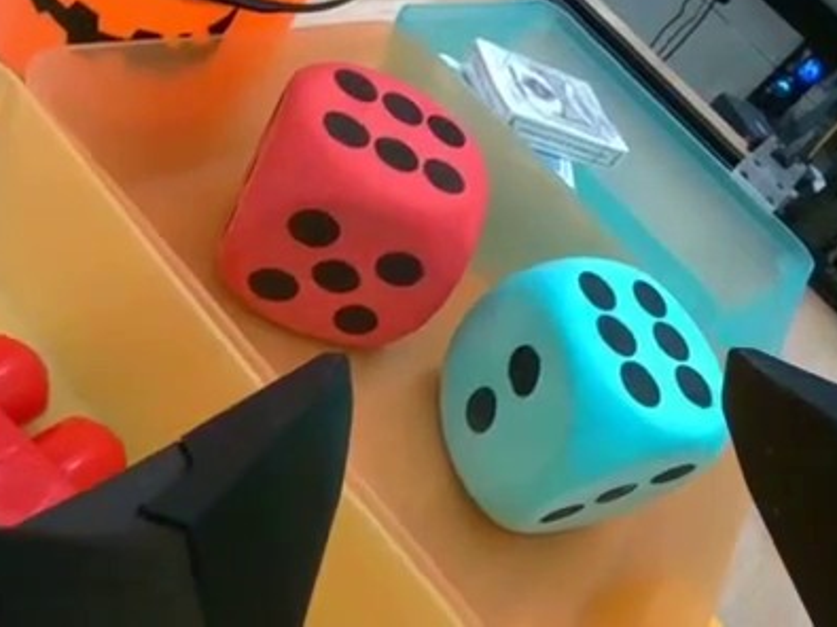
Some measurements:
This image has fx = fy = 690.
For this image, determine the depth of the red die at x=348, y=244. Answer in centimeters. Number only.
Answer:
22.9
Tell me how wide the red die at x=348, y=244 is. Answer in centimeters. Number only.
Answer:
7.9
